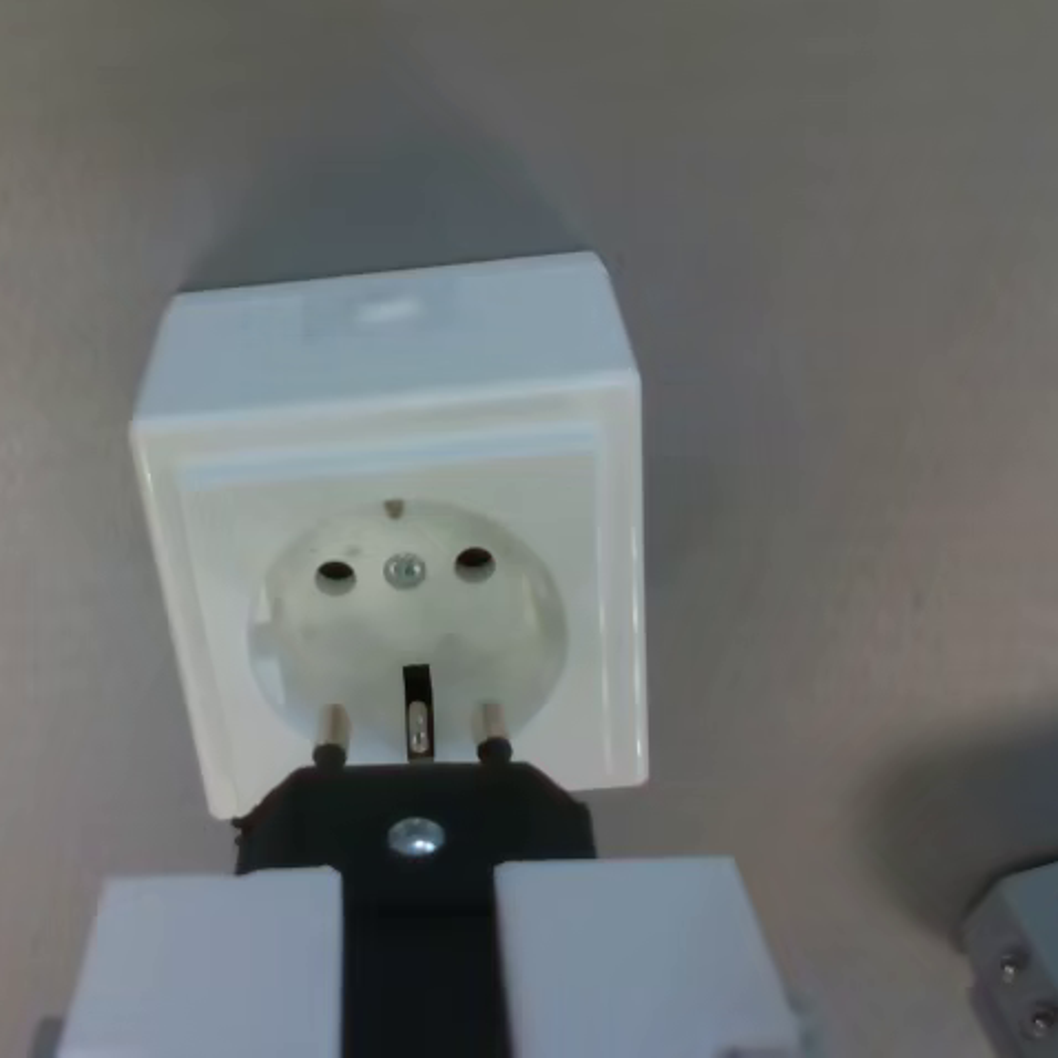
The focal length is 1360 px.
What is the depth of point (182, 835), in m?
0.248
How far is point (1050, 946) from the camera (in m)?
0.235
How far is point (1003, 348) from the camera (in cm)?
20.2
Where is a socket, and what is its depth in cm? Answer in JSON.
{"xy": [388, 461], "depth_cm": 15.6}
